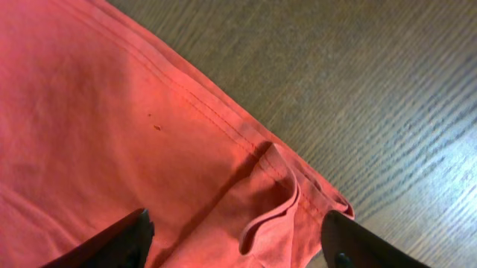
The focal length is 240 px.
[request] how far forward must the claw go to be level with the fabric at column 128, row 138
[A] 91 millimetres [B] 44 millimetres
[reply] A
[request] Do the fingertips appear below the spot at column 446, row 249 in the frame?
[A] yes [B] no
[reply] B
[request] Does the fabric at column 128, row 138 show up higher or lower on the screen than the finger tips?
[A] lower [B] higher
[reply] B
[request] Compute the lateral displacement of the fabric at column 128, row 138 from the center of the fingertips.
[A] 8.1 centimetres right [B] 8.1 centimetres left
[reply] B
